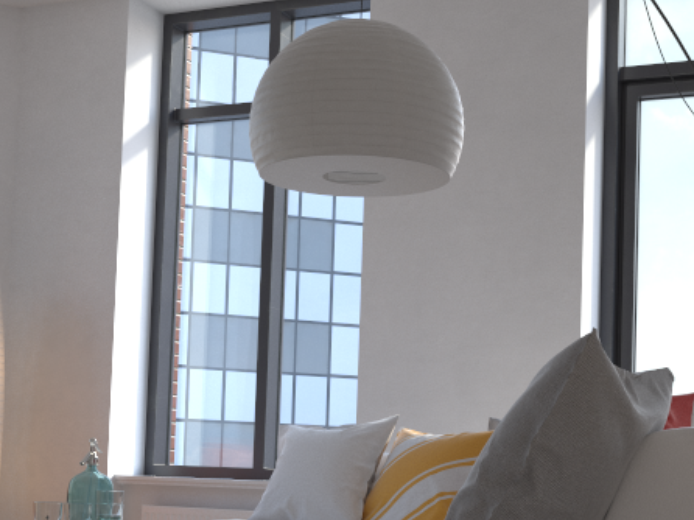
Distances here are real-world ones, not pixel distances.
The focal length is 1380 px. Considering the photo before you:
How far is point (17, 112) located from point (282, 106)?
3.79m

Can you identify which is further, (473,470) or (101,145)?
(101,145)

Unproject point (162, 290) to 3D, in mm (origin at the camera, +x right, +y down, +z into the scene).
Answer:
(-947, 155, 7060)

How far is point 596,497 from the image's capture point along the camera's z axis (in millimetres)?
2135

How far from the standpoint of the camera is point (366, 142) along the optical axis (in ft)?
11.9

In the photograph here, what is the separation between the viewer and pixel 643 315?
6.20 metres

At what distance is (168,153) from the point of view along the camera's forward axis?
7174 mm

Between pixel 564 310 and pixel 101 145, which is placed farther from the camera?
pixel 101 145

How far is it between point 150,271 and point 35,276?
583 mm

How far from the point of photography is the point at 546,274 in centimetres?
592

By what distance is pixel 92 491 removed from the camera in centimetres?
374

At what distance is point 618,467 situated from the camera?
2.16m

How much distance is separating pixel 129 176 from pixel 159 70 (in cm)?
65

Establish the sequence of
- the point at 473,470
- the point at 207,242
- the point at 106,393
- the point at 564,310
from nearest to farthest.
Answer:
the point at 473,470, the point at 564,310, the point at 106,393, the point at 207,242

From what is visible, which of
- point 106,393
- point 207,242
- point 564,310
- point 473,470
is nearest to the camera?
point 473,470

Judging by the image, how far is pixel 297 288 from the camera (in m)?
6.88

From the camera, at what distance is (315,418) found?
673 cm

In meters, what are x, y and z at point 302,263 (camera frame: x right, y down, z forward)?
(-0.22, 0.02, 6.89)

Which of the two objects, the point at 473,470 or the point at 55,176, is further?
the point at 55,176

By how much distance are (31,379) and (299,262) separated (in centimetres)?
147

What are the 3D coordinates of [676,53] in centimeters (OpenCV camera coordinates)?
(146, -91, 634)

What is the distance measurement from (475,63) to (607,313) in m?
1.24

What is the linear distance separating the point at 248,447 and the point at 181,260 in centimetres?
105
